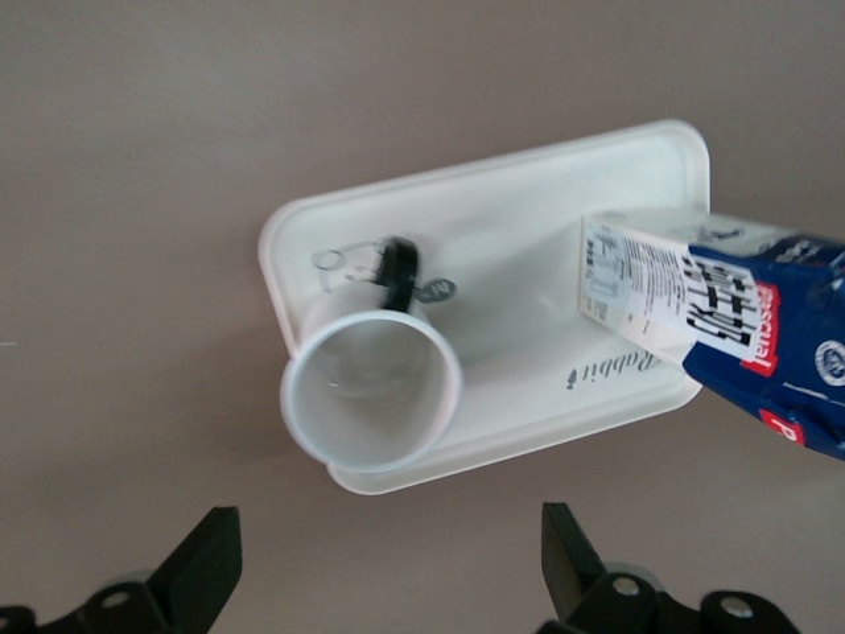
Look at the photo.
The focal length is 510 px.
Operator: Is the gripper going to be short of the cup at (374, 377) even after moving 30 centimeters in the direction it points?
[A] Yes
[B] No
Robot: B
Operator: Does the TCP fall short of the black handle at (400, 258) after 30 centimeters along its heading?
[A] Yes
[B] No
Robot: B
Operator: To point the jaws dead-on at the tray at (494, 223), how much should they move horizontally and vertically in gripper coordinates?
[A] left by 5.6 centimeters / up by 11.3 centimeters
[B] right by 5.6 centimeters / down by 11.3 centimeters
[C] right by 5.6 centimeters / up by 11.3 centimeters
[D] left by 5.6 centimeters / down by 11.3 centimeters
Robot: C
